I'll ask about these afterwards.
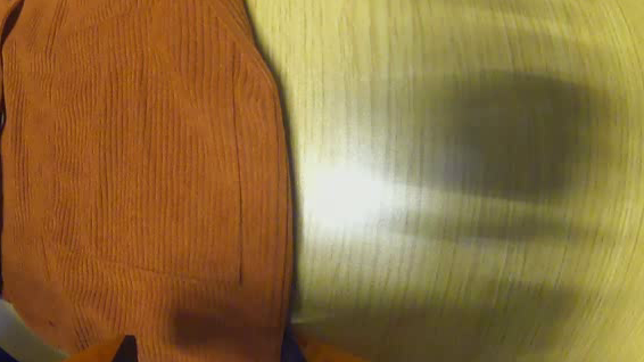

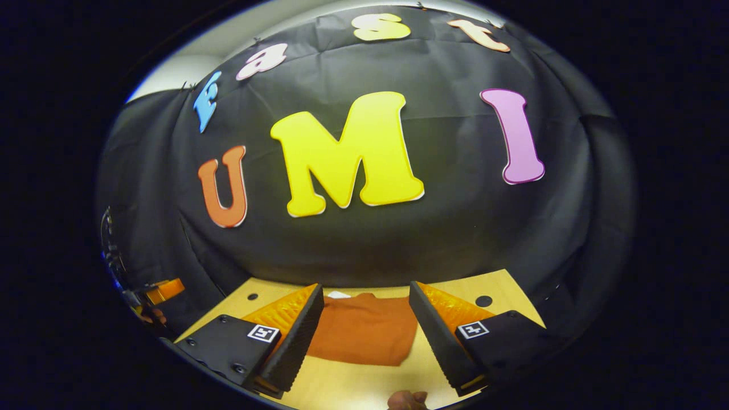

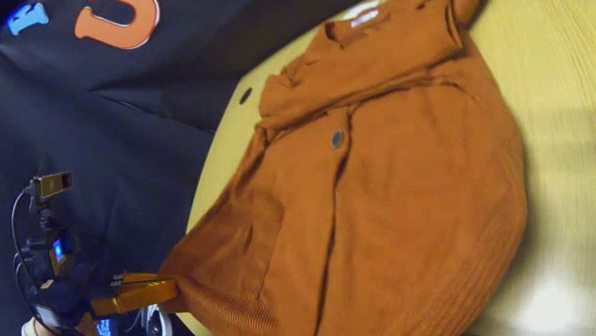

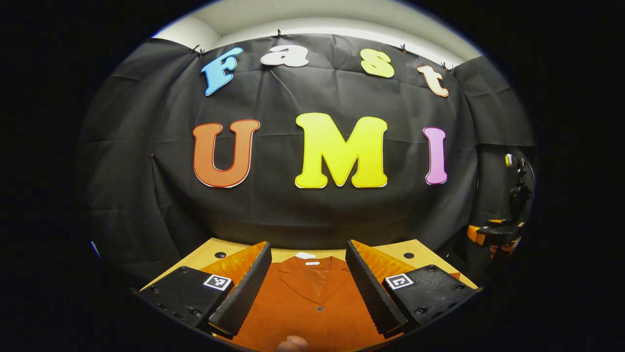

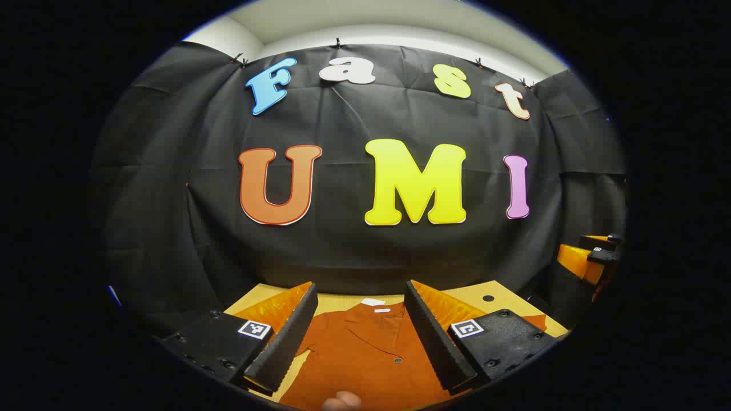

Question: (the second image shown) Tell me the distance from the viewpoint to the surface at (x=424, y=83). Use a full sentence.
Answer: Looking through the camera, the surface at (x=424, y=83) is about 14.1 inches away.

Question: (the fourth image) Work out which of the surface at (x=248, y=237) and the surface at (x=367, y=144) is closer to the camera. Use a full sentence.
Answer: In the depth comparison of the surface at (x=248, y=237) and the surface at (x=367, y=144), the closer one is the surface at (x=367, y=144).

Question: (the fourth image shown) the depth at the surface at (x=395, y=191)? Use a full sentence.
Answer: From the lens, the surface at (x=395, y=191) is about 20.7 inches away.

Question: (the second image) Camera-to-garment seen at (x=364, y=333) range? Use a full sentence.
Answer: The distance between the lens and the garment seen at (x=364, y=333) is 14.8 inches.

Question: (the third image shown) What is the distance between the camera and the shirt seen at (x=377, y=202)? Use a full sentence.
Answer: Relative to the camera, the shirt seen at (x=377, y=202) sits at a depth of 9.9 inches.

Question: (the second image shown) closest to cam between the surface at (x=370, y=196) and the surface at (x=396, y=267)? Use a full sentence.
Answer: Between the surface at (x=370, y=196) and the surface at (x=396, y=267), the one that comes first in depth is the surface at (x=370, y=196).

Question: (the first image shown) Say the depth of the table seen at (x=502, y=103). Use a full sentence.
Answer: The table seen at (x=502, y=103) has a depth from the camera of 4.8 inches.

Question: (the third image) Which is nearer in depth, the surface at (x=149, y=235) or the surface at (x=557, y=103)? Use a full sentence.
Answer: Weighing the surface at (x=149, y=235) against the surface at (x=557, y=103) for camera distance, the nearer is the surface at (x=557, y=103).

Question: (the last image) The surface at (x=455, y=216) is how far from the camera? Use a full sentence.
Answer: The surface at (x=455, y=216) appears at a camera distance of 21.0 inches.

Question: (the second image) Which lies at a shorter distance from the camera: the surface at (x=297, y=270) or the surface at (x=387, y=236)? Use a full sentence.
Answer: Checking the surface at (x=297, y=270) against the surface at (x=387, y=236), the one with less depth is the surface at (x=387, y=236).

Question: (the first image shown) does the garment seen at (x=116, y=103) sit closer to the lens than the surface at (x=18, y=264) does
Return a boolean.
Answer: true

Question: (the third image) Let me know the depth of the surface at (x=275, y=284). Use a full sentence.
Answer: The surface at (x=275, y=284) appears at a camera distance of 12.8 inches.

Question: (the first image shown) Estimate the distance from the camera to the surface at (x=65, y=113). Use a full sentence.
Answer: The surface at (x=65, y=113) lies at roughly 6.3 inches from the camera.

